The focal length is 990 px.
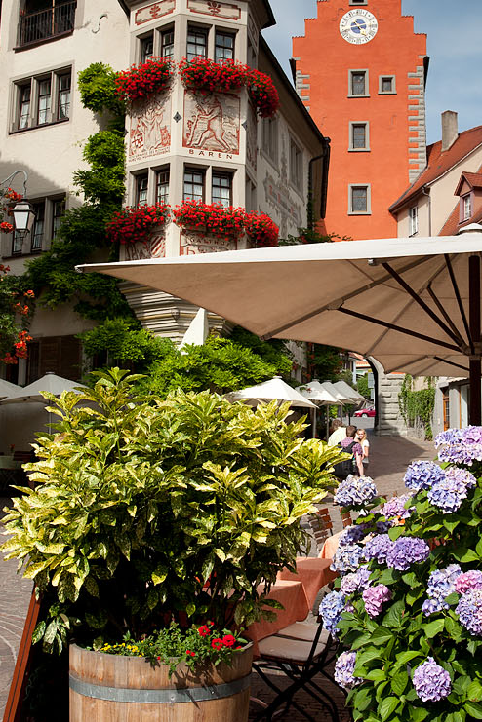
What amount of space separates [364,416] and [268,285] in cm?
4278

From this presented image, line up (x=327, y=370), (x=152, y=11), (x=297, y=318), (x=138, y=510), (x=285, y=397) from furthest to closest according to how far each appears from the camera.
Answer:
(x=327, y=370) > (x=152, y=11) > (x=285, y=397) > (x=297, y=318) > (x=138, y=510)

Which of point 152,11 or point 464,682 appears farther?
point 152,11

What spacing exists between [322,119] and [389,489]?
1211 inches

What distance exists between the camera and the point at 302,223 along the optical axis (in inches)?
1216

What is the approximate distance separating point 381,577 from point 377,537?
0.15 m

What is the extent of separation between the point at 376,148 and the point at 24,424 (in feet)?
94.3

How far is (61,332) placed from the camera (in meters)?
22.9

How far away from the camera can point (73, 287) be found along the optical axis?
21.7m

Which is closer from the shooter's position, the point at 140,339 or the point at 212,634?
the point at 212,634

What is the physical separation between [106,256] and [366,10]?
30.6 meters

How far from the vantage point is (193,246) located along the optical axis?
20892 millimetres

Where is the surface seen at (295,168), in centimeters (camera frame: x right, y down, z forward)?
(163, -587, 2980)

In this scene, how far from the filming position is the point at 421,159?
154ft

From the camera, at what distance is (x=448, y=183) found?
44965 millimetres

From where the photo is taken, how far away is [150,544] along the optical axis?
4527mm

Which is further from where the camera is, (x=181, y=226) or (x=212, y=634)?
(x=181, y=226)

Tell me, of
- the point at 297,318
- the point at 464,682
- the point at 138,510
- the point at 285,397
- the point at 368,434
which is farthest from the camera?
the point at 368,434

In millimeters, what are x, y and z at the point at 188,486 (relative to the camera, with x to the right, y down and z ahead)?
(-222, 541, 4425)

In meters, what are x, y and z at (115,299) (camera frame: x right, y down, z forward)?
(-2.71, -1.35, 21.79)

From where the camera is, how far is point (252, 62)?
22.8 m

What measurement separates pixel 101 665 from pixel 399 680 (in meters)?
1.36

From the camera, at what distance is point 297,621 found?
696cm
